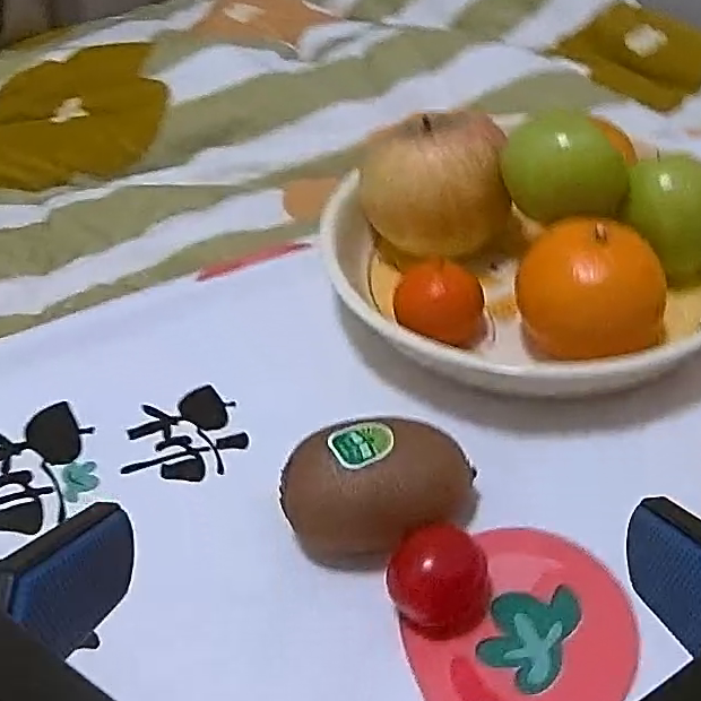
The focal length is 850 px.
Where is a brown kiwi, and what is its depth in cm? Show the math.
Pixel: (357, 482)
Endpoints: (291, 524), (453, 440)
Span in the image = √((453 − 291)² + (524 − 440)²) = 182 px
True span ≈ 6.1 cm
Distance from the camera = focal length × true span / span in the image = 850 × 6.1 / 182 = 28.5 cm
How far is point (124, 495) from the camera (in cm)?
31.2
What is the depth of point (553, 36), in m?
1.035
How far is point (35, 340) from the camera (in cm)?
39.2
